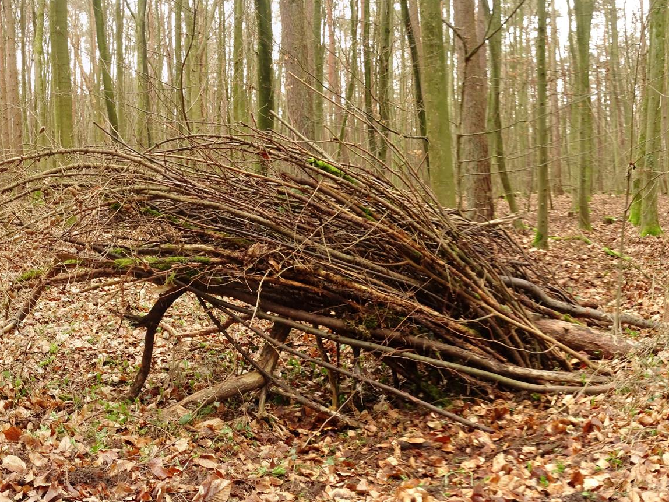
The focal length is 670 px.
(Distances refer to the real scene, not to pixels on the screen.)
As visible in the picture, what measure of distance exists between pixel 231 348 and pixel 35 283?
233 centimetres

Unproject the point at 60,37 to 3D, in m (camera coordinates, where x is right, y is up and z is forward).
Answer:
(-4.99, 3.90, 12.52)

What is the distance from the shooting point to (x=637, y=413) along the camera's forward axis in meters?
4.48

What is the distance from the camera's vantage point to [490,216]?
10.0 meters

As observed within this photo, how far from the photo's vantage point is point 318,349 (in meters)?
6.06

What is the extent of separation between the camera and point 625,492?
350 cm

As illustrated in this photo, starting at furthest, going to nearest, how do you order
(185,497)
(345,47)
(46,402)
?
(345,47) > (46,402) > (185,497)

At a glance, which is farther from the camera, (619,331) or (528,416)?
(619,331)

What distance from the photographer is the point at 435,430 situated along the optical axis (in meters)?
5.03

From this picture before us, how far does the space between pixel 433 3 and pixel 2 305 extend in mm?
6775

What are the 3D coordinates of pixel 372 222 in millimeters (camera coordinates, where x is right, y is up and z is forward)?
(293, 217, 5085)

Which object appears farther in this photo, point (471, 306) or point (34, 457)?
point (471, 306)

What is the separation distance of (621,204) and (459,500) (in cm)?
1901

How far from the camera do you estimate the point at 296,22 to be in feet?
30.9

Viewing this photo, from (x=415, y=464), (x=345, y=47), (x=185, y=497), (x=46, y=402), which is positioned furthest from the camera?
(x=345, y=47)

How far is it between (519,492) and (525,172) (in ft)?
66.6

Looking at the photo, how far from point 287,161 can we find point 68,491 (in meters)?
2.69

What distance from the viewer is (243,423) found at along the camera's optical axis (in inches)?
201

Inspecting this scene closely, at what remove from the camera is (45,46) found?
2212 cm

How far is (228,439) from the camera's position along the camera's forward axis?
4.84 meters

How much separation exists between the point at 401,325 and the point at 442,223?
0.92 meters

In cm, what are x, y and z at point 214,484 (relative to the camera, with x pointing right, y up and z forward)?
(-69, -135, 392)
